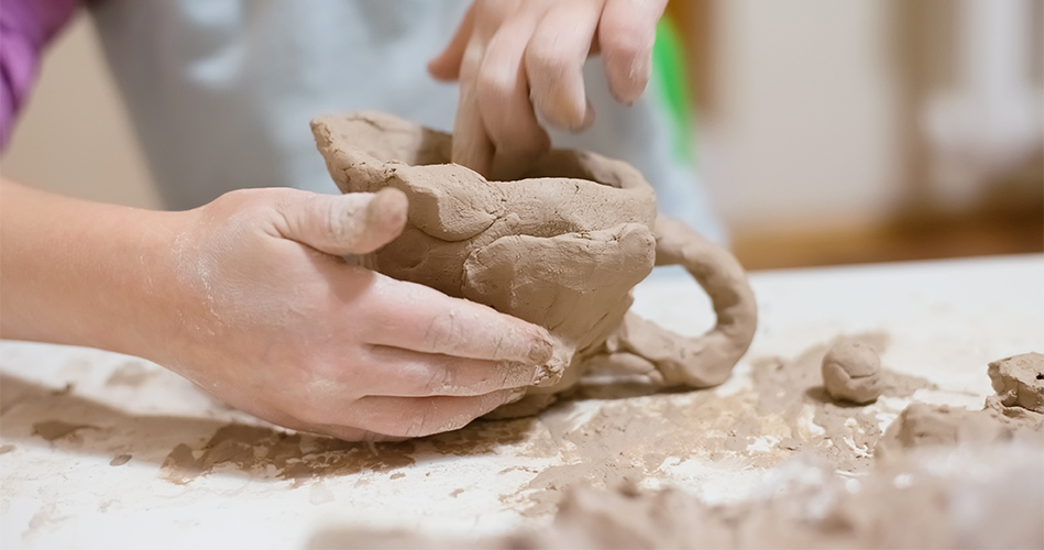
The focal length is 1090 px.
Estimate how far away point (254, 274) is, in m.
0.350
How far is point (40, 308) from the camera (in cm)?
40.9
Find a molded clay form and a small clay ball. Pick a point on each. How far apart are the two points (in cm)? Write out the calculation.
Molded clay form: at (546, 251), depth: about 36.5 cm
Small clay ball: at (853, 372), depth: about 40.8 cm
Offset in the image plane: about 12.4 cm
Depth offset = 40.8 - 36.5 = 4.3 cm
Distance = sqrt(offset in the image plane^2 + depth offset^2) = sqrt(12.4^2 + 4.3^2) = 13.1 cm
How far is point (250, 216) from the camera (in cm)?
35.3
